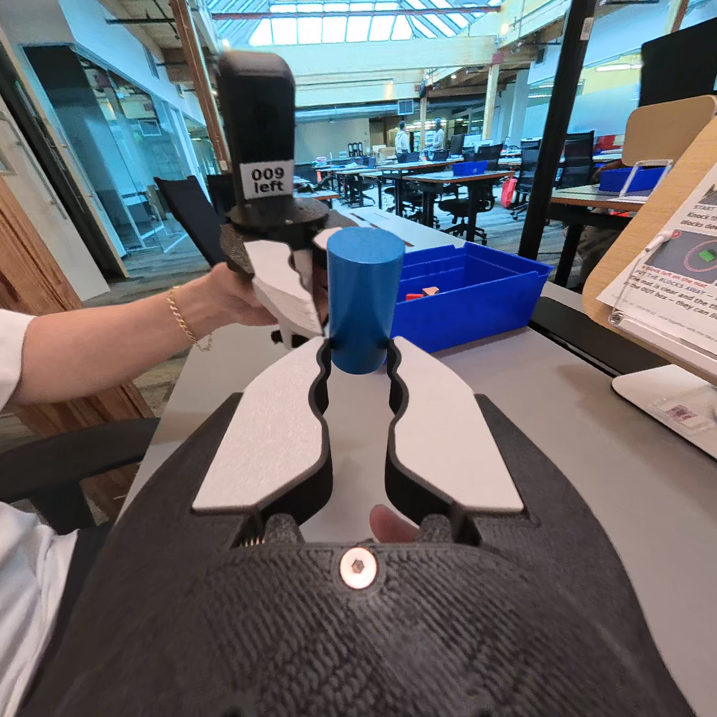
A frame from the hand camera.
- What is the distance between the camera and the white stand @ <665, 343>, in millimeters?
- about 264 millimeters
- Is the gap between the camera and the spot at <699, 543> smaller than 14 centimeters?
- no
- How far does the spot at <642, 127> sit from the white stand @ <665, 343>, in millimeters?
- about 1852 millimeters
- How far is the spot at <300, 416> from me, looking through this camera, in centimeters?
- about 8.5 centimeters
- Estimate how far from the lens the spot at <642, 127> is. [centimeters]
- about 138.5 centimeters
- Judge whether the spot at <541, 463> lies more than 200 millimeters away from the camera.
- no
